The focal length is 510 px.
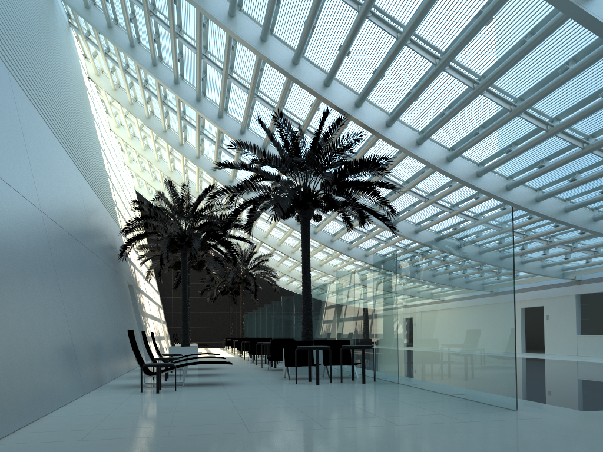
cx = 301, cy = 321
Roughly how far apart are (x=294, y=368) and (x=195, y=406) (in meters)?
5.75

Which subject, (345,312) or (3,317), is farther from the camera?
(345,312)

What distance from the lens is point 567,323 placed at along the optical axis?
22.4m

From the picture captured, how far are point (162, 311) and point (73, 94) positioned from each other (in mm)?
24129

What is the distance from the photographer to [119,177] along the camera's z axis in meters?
28.2

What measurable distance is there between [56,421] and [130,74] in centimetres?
1937

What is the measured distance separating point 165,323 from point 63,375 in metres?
34.0

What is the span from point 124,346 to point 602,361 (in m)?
16.1

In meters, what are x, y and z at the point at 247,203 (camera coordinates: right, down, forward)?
(-1.45, -3.16, 13.78)

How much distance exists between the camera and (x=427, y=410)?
6748 millimetres

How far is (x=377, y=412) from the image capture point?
21.8 feet

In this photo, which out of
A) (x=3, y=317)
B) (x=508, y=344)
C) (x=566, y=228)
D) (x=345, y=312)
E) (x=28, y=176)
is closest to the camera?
(x=3, y=317)

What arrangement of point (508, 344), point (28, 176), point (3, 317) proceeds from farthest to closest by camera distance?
1. point (28, 176)
2. point (508, 344)
3. point (3, 317)

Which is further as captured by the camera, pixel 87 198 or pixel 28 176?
pixel 87 198

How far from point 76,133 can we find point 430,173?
10.7 m

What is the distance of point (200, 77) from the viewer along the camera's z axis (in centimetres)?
1697

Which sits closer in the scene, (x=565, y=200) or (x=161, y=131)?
(x=565, y=200)

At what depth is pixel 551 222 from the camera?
55.0 ft

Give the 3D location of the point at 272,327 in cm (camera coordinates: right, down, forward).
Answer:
(-135, 29, 2429)

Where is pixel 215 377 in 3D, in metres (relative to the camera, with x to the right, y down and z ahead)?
(-2.09, 1.36, 12.45)

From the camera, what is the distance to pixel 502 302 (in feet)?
22.6

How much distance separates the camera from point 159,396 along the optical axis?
28.1ft

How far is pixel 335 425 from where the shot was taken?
572 centimetres
